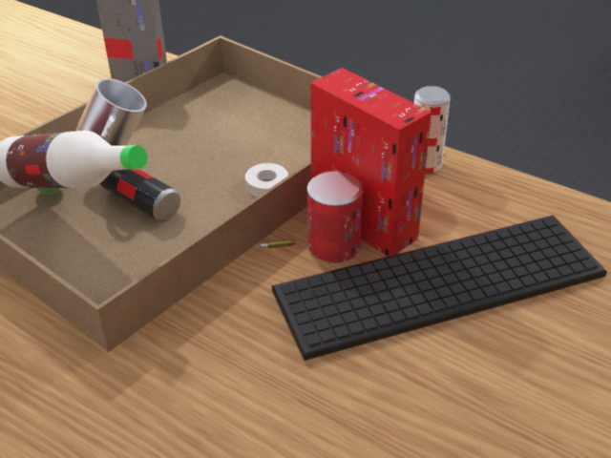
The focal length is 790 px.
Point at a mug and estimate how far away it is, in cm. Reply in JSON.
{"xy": [111, 115], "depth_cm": 114.4}
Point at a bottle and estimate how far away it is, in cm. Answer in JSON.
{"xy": [64, 160], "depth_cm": 102.5}
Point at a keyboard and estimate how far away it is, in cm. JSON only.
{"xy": [431, 285], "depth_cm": 104.5}
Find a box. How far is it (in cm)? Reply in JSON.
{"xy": [372, 153], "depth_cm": 103.2}
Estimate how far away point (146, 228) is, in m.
1.161
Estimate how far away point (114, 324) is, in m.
0.967
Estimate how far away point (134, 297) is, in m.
0.975
